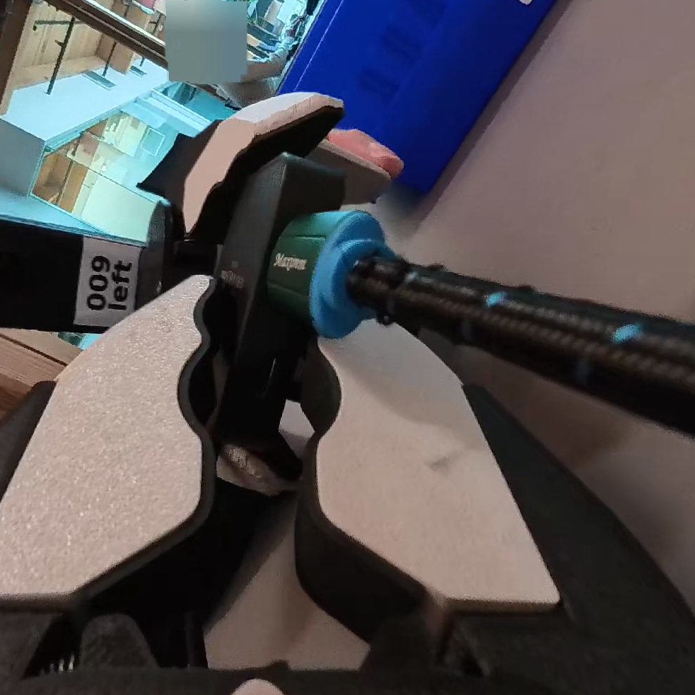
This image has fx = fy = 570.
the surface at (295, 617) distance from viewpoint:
10 inches
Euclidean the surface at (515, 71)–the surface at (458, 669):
13 inches
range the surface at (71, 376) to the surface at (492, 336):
3 inches
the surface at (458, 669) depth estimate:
3 inches
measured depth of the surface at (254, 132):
5 inches
